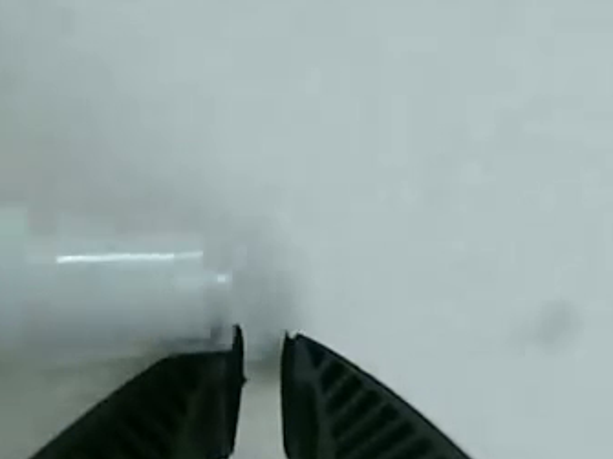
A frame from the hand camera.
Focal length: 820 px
Question: Between the spot at x=44, y=293 and the spot at x=522, y=416, how far is it?
A) 25 mm
B) 13 mm
C) 98 mm
D) 50 mm
Answer: C

Question: What's the distance from my viewpoint to the spot at x=83, y=315?
A) 140 mm
B) 233 mm
C) 50 mm
D) 84 mm
Answer: A

Question: Do you think the spot at x=44, y=293 or the spot at x=522, y=416 is closer to the camera?
A) the spot at x=522, y=416
B) the spot at x=44, y=293
Answer: B

Question: What is the depth value of the spot at x=493, y=412?
A) 168 mm
B) 296 mm
Answer: A

Question: How far off is the spot at x=21, y=408 from whoever took this picture?
A) 147 mm
B) 75 mm
C) 38 mm
D) 19 mm
Answer: A

